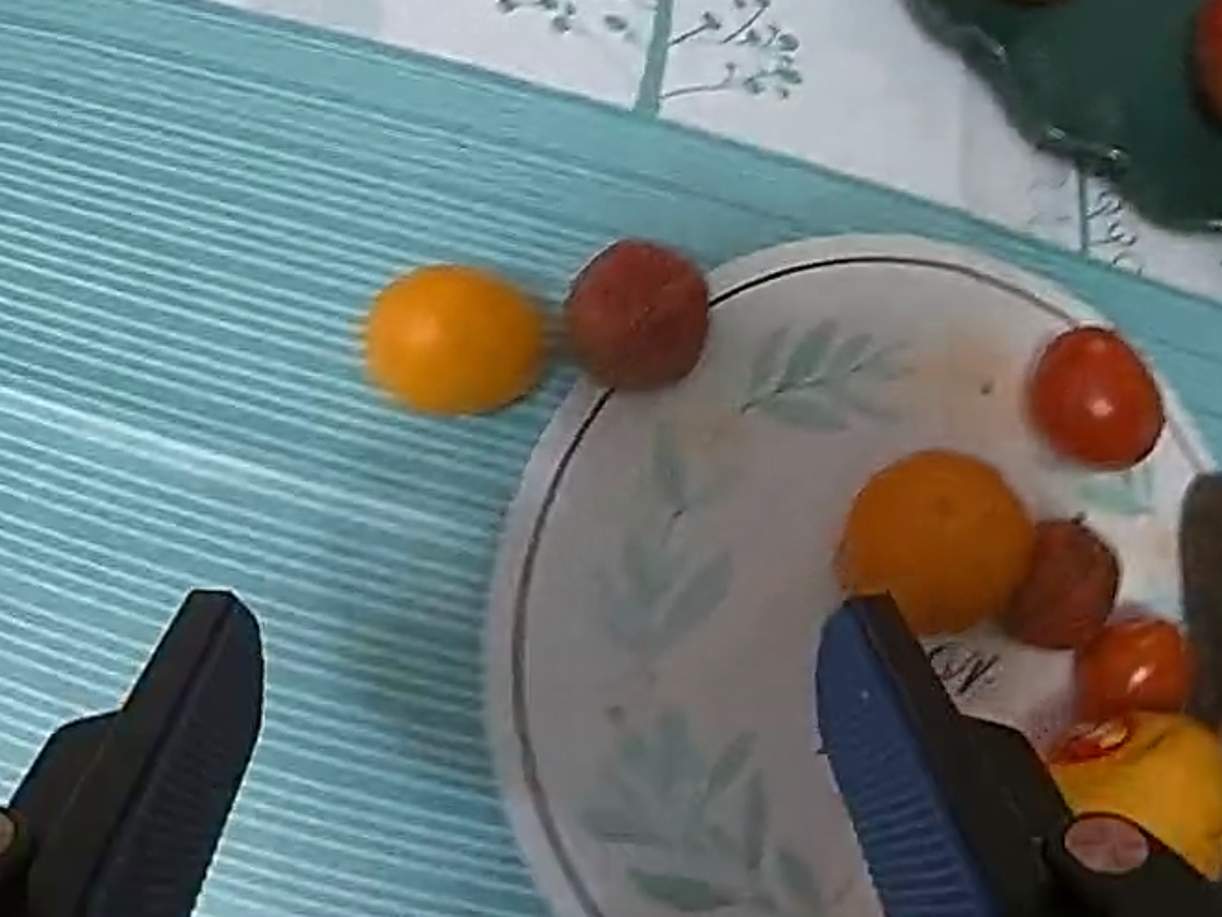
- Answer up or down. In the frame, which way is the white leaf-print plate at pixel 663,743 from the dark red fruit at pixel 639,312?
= down
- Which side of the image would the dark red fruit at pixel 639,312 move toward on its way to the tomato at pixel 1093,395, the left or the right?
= right
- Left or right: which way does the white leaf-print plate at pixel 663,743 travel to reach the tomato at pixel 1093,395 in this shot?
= right
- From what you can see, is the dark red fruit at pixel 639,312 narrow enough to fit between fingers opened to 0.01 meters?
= No.
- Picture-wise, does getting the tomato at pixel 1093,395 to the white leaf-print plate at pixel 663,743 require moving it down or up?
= down
